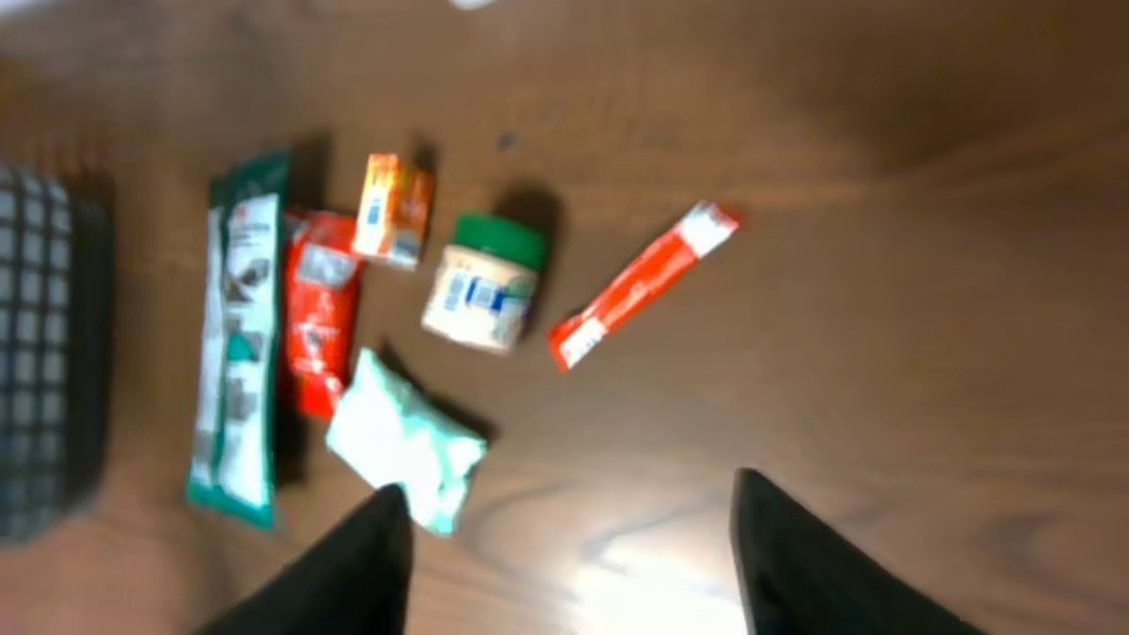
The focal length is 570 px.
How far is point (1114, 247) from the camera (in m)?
0.305
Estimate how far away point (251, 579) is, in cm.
48.6
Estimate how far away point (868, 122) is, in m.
0.353
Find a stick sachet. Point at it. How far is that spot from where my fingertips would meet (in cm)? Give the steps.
Where the fingertips would meet: at (558, 525), depth ≈ 9.5 cm
Stick sachet: at (639, 281), depth ≈ 37.6 cm
Ahead = object depth − fingertip depth = 37.6 − 9.5 = 28.1 cm
Right of the fingertips ≈ 5.3 cm
Down from the fingertips ≈ -5.7 cm
Distance = √(ahead² + right² + down²) = √(28.1² + 5.3² + (-5.7)²) = 29.2 cm
